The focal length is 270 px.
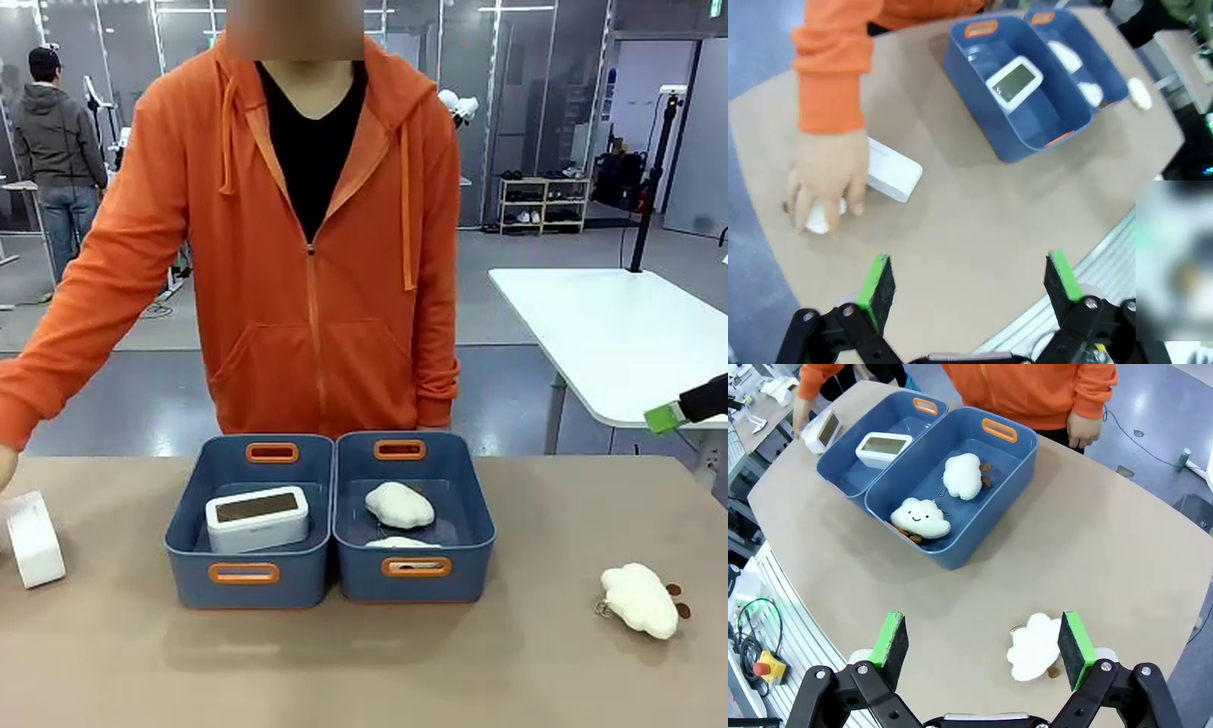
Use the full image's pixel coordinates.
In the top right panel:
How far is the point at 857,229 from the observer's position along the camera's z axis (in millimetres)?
392

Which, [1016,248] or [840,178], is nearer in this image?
[840,178]

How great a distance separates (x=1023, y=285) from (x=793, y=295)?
1112 millimetres

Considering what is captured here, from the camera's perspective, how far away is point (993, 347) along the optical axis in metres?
0.545

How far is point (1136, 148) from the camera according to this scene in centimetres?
66.6

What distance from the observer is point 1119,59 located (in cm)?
76.3

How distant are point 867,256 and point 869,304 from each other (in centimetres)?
31.6

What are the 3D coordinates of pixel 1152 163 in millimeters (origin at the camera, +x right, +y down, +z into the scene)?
(534, -69, 680)

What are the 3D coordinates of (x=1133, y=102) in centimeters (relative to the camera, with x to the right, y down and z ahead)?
(50.2, -25.7, 71.8)

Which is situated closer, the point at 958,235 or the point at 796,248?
the point at 796,248

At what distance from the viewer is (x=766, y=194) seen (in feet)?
1.156

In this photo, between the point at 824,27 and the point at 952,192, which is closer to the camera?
the point at 824,27

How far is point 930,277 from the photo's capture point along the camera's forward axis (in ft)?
1.351

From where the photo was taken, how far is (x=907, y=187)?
366mm

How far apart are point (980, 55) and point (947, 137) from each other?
212mm

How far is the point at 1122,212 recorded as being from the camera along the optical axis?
0.584 m

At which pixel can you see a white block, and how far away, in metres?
(891, 168), 0.362 metres

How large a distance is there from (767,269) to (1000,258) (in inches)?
45.87
